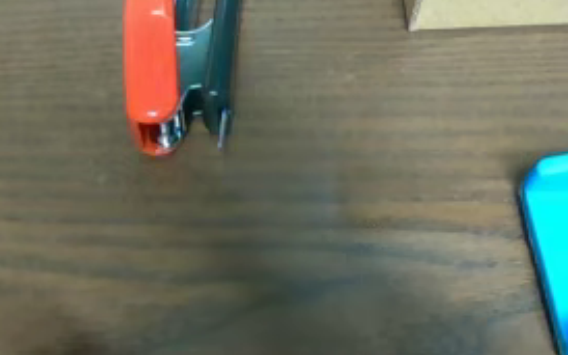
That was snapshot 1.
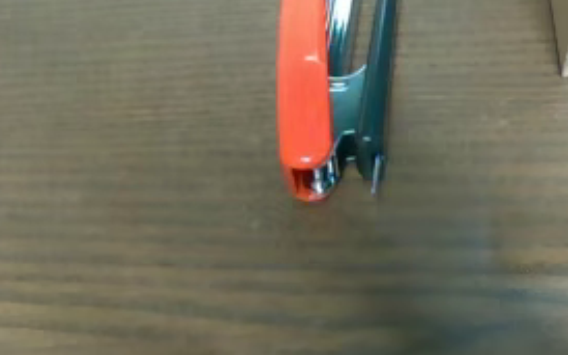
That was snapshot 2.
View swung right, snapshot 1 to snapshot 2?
No.
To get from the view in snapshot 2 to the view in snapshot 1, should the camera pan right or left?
Right.
